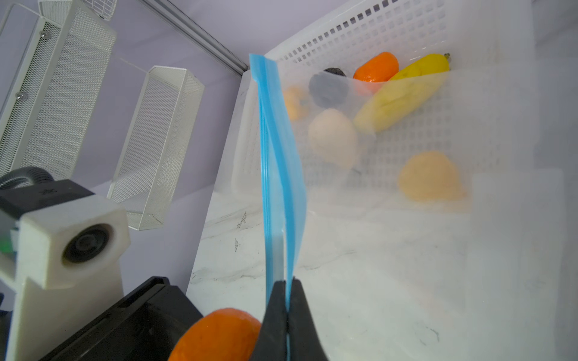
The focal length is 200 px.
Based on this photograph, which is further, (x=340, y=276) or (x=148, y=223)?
(x=148, y=223)

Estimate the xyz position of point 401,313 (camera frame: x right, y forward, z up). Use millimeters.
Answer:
(140, 243, -156)

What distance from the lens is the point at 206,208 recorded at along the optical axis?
660 millimetres

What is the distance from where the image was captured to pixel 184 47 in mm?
572

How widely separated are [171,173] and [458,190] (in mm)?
492

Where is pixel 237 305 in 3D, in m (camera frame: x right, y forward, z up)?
(-0.102, 0.433, -0.261)

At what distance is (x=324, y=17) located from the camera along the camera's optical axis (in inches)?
11.45

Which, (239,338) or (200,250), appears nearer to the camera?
(239,338)

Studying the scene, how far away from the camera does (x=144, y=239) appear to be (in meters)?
0.545

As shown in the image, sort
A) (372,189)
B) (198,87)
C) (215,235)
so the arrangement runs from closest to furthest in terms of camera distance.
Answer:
(372,189), (198,87), (215,235)

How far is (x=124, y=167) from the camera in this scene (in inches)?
18.88

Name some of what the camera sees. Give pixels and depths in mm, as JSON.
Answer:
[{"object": "blue zipper", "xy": [275, 156], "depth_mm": 80}, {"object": "white basket", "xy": [406, 31], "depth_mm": 269}]

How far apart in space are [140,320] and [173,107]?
1.698 ft

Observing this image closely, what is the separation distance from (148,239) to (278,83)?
2.052 feet

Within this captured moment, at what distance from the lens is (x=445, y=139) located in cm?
25.0

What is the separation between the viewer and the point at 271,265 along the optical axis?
3.01 inches

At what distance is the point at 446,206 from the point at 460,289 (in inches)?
3.26

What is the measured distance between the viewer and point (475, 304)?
0.674 ft
